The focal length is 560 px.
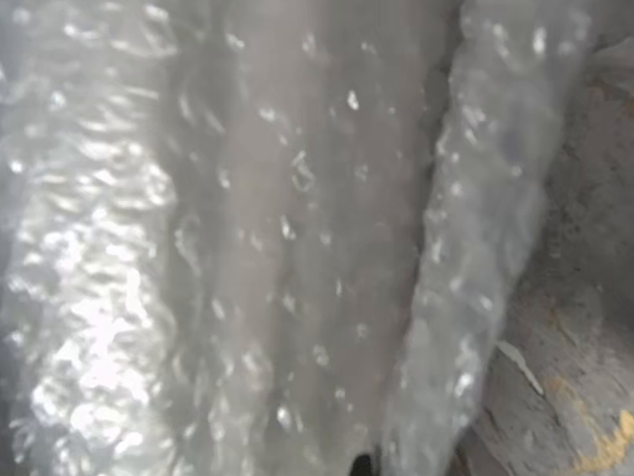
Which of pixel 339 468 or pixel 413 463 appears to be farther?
pixel 339 468

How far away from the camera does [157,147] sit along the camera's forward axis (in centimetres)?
8.0

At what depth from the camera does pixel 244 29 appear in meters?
0.08

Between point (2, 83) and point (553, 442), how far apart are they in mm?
121

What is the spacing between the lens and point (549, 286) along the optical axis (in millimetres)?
119

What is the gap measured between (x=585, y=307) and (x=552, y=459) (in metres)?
0.04

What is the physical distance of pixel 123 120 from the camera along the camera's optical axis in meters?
0.08

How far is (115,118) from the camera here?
78mm

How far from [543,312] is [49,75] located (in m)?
0.10

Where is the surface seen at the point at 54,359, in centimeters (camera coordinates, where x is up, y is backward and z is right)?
(-1.6, -9.3, -3.8)

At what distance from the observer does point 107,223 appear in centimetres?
8.5

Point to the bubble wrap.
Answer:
(484,131)

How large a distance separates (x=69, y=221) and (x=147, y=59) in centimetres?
2.5

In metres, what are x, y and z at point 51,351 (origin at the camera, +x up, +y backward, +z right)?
(-0.015, -0.093, -0.038)

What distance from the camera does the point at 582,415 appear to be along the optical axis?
11.8 cm

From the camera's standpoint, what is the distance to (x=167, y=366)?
0.09 metres
